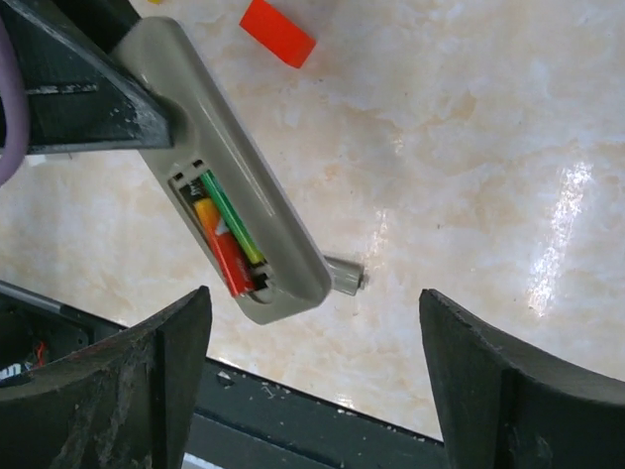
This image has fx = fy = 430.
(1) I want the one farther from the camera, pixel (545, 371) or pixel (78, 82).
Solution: Pixel (78, 82).
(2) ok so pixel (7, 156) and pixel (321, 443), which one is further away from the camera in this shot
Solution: Pixel (321, 443).
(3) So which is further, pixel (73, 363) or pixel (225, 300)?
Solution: Pixel (225, 300).
